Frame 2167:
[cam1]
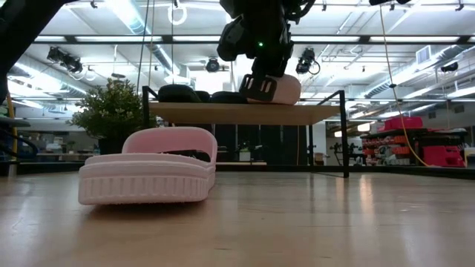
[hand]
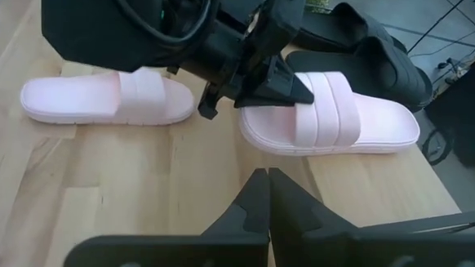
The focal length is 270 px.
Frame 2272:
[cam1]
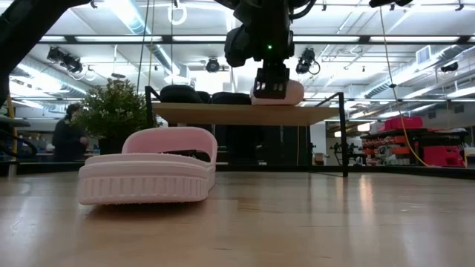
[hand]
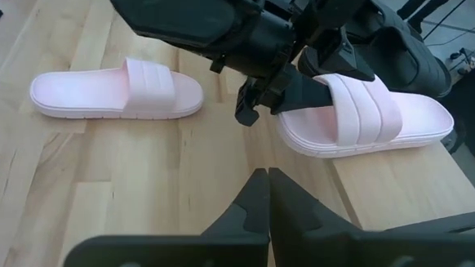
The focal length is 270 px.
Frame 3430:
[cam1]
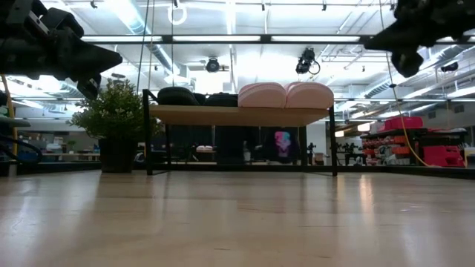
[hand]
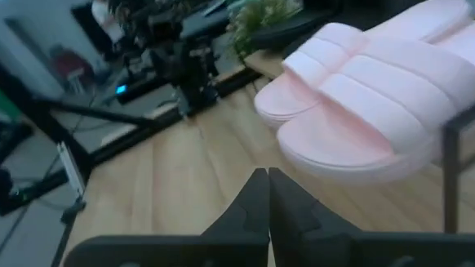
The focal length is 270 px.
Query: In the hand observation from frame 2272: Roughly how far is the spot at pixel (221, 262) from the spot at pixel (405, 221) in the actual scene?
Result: Just about 30 cm.
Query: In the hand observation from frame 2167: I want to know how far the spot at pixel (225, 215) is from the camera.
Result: Estimated at 7 cm.
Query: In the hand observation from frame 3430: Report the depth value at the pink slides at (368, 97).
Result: Roughly 19 cm from the viewpoint.
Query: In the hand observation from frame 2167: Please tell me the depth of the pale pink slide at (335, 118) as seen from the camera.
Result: It's about 28 cm away.
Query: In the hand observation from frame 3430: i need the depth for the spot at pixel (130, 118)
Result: It's about 75 cm away.
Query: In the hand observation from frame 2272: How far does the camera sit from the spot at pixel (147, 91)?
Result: It's roughly 40 cm from the lens.
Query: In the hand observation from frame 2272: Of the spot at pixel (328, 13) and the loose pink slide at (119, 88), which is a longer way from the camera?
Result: It's the loose pink slide at (119, 88).
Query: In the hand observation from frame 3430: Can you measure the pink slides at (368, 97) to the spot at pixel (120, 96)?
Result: Around 106 cm.
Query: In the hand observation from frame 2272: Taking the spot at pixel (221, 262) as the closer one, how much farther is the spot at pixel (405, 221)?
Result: About 23 cm further away.
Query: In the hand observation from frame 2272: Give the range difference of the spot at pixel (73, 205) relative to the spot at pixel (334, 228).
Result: The gap is 28 cm.
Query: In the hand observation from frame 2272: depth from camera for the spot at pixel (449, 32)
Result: Close to 311 cm.
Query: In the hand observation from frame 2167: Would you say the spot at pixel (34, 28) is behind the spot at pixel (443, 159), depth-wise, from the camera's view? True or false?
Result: false
